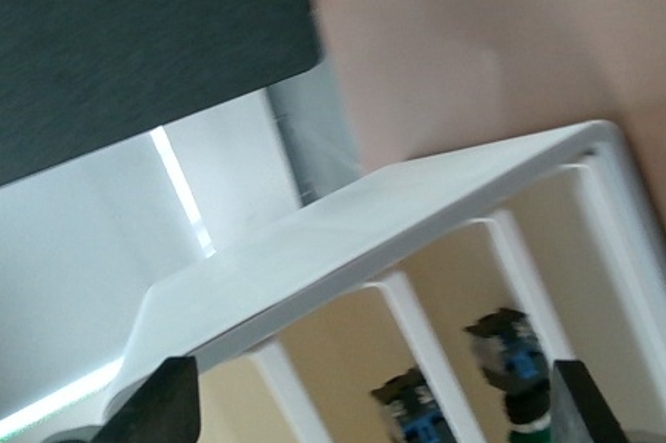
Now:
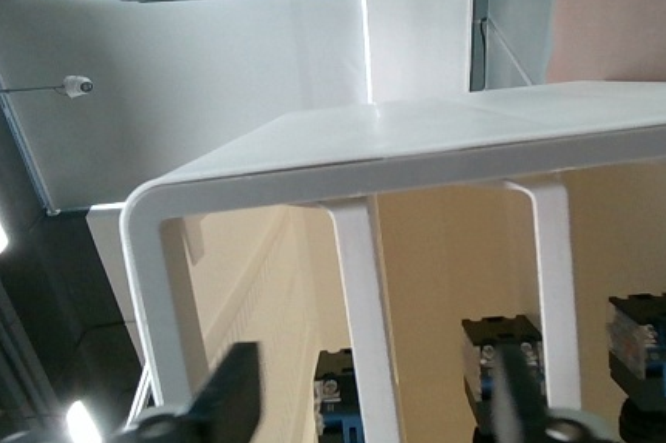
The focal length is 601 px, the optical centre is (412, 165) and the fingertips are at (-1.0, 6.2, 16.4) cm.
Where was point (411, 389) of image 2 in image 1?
out of view
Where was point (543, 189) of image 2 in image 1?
[388, 278]
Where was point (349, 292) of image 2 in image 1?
[288, 404]
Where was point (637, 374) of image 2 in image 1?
[501, 373]
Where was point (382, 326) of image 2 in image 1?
[318, 420]
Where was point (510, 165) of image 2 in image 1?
[361, 273]
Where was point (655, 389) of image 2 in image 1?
[517, 377]
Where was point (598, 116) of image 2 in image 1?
[404, 214]
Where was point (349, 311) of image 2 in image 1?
[293, 419]
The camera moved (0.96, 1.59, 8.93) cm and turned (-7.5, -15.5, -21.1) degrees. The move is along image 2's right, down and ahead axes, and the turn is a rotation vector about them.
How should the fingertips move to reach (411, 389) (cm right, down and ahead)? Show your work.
Same point in image 1: out of view, so can't triangulate
Depth by eye ≈ 26.7 cm
Right of the camera = (x - centre x) · depth / focal length = (411 - 412) · 26.7 / 601 = 0.0 cm
Down from the camera = (y - centre y) · depth / focal length = (389 - 165) · 26.7 / 601 = 10.0 cm
From the fingertips = (right, down, depth) - fingertips = (0.0, 10.0, 26.7) - (-1.0, 6.2, 16.4) = (1.0, 3.8, 10.3) cm
Between the fingers? no
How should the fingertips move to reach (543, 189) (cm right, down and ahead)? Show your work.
Same point in image 1: (388, 278)
Lens distortion: small
Without the rotation = (388, 278) rotated by (7.5, 15.5, 21.1) degrees = (523, 214)
Shift in y = 214 - 189 = 25 px
Pixels from centre = 214 - 165 = 49 px
Depth = (focal length · move down - pixels from centre · move ahead) / shift = (601 · 1.59 - 49 · 8.93) / 25 = (955.59 - 437.57) / 25 = 518.02 / 25 = 20.7 cm
Right of the camera = (x - centre x) · depth / focal length = (543 - 412) · 20.7 / 601 = 4.5 cm
Down from the camera = (y - centre y) · depth / focal length = (189 - 165) · 20.7 / 601 = 0.8 cm
From the fingertips = (right, down, depth) - fingertips = (4.5, 0.8, 20.7) - (-1.0, 6.2, 16.4) = (5.5, -5.4, 4.3) cm
Between the fingers? no
